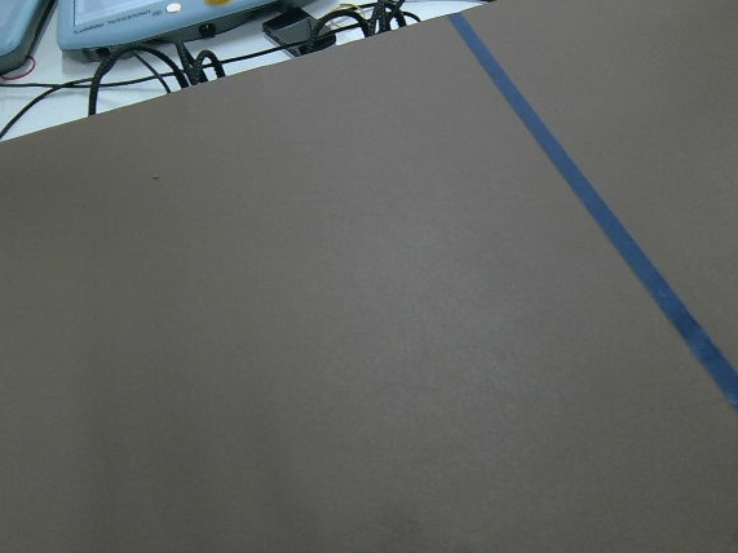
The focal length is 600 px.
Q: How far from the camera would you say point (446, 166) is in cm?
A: 32.7 centimeters
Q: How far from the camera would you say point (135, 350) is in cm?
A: 28.1 centimeters
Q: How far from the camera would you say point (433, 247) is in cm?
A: 29.4 centimeters
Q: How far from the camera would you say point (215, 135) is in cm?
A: 36.7 centimeters
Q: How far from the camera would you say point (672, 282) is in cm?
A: 26.6 centimeters
